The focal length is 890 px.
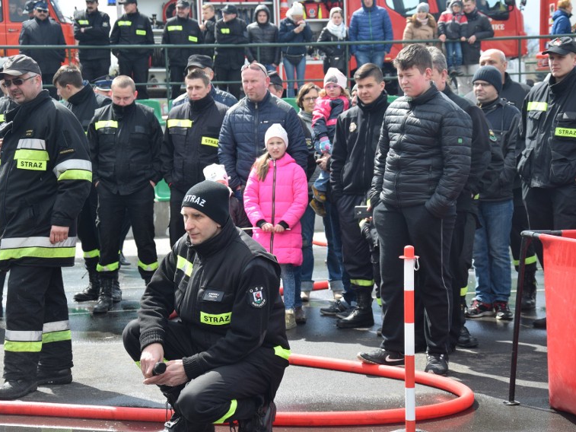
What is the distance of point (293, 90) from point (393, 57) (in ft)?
13.0

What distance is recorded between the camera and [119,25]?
1465 cm

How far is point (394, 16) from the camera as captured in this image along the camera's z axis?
70.0ft

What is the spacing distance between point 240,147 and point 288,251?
3.86 feet

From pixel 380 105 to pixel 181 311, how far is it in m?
3.46

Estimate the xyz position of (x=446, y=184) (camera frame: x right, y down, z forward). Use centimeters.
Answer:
(112, -22, 635)

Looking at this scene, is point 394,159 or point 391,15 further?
point 391,15

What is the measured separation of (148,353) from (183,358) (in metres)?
0.18

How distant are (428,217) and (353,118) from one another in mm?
1717

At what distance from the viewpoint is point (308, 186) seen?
8658 millimetres

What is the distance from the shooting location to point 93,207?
9409mm

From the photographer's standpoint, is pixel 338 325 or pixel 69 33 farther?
pixel 69 33

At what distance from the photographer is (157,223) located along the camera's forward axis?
13378 millimetres

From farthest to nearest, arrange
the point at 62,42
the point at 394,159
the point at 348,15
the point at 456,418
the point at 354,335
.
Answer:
1. the point at 348,15
2. the point at 62,42
3. the point at 354,335
4. the point at 394,159
5. the point at 456,418

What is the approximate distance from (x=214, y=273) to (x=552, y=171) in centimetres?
379

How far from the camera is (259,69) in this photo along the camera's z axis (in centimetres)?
835

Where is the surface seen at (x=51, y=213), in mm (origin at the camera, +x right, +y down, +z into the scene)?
(-1662, -19, 6271)

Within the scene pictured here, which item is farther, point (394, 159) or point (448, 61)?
point (448, 61)

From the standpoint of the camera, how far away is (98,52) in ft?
48.0

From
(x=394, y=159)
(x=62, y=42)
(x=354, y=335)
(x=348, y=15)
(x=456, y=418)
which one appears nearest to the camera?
(x=456, y=418)

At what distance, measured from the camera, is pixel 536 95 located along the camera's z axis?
7717 millimetres

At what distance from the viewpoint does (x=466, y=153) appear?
6.39 meters

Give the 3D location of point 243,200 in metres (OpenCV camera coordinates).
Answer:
(-0.40, -0.14, 8.16)
